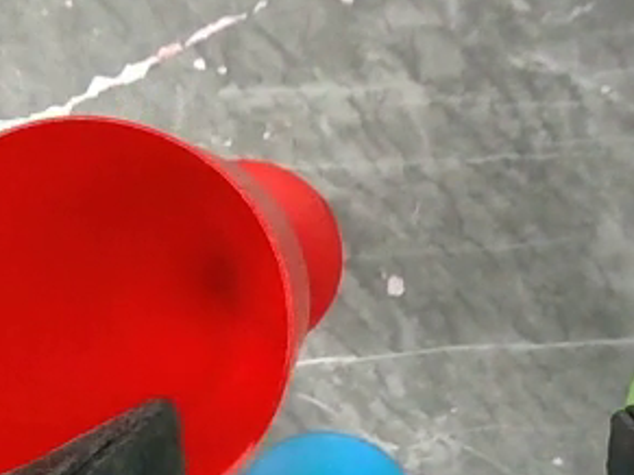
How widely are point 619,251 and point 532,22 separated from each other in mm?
93

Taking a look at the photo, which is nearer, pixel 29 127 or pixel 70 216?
pixel 29 127

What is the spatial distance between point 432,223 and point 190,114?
0.100 metres

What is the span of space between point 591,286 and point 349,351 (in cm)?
9.9

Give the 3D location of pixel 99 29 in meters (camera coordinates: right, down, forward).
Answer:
(-0.079, -0.076, 0.337)

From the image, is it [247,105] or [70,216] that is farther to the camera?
[247,105]

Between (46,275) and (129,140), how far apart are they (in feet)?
0.195

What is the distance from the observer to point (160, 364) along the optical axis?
9.81 inches

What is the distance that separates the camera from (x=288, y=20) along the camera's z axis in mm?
330

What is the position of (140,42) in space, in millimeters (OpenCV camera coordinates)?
(-64, -72, 336)

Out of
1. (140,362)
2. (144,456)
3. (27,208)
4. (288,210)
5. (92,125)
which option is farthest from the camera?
(288,210)

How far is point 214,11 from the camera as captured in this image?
1.090 ft

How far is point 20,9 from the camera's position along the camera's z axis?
33.9 cm

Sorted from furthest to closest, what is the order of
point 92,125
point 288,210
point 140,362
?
point 288,210
point 140,362
point 92,125

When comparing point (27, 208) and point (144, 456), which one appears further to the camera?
point (27, 208)

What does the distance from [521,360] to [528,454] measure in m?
0.039

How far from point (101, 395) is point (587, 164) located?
7.80 inches

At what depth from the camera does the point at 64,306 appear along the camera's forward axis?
0.234 meters

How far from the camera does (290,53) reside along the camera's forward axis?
0.331 metres

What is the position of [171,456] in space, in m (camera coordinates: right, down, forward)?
(-0.024, 0.036, 0.141)

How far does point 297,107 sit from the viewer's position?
0.332m

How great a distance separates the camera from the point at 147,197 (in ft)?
0.754

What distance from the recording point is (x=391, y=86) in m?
0.328
